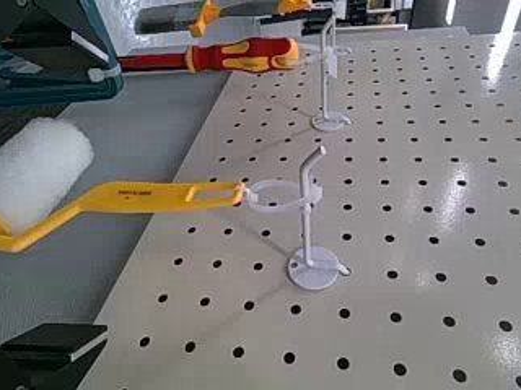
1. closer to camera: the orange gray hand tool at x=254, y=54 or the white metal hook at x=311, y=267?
It looks like the white metal hook is nearer.
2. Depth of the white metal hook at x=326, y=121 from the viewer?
Looks like 350 mm.
